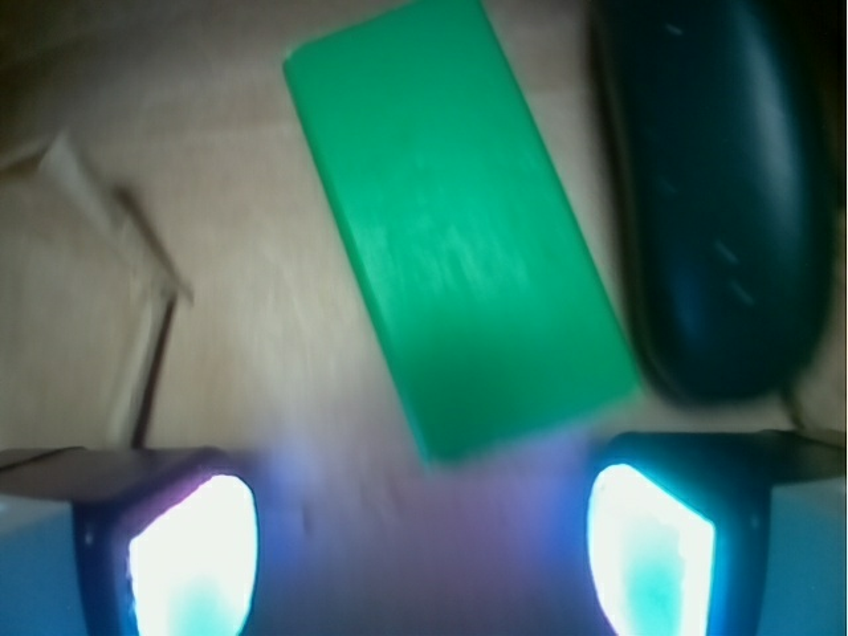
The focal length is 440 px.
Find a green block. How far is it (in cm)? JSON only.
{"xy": [505, 345], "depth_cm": 5.6}
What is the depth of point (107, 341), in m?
0.07
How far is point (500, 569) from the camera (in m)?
0.07
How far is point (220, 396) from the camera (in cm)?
7.0
